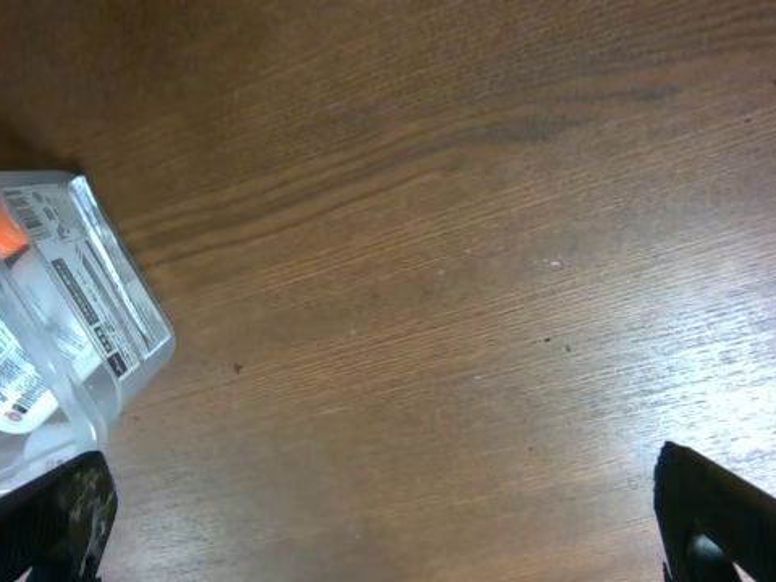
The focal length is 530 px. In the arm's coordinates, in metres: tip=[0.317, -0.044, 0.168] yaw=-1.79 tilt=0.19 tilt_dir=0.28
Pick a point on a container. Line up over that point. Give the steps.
Container: at (112, 291)
Spot straight below the gripper: (398, 266)
Error right in the image ≈ -0.132 m
Error up in the image ≈ -0.007 m
Image right, in the arm's axes = (cos(yaw), sin(yaw)) = (cos(-1.79), sin(-1.79)) = (-0.217, -0.976)
Image up, in the arm's axes = (-sin(yaw), cos(yaw)) = (0.976, -0.217)
Move = error right · image right + error up · image up = -0.132 · (-0.217, -0.976) + (-0.007) · (0.976, -0.217) = (0.022, 0.130) m
Target = tip + move = (0.317, -0.044) + (0.022, 0.130) = (0.339, 0.086) m
Distance to move = √(0.022² + 0.130²) = 0.132 m
Already lined up (within 0.02 m)? 0.132 ≥ 0.02, so no
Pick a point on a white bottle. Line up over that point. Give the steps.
White bottle: at (4, 396)
Spot straight below the gripper: (398, 266)
Error right in the image ≈ -0.200 m
Error up in the image ≈ -0.066 m
Image right, in the arm's axes = (cos(yaw), sin(yaw)) = (cos(-1.79), sin(-1.79)) = (-0.217, -0.976)
Image up, in the arm's axes = (-sin(yaw), cos(yaw)) = (0.976, -0.217)
Move = error right · image right + error up · image up = -0.200 · (-0.217, -0.976) + (-0.066) · (0.976, -0.217) = (-0.021, 0.210) m
Target = tip + move = (0.317, -0.044) + (-0.021, 0.210) = (0.296, 0.166) m
Distance to move = √((-0.021)² + 0.210²) = 0.211 m
Already lined up (within 0.02 m)? 0.211 ≥ 0.02, so no
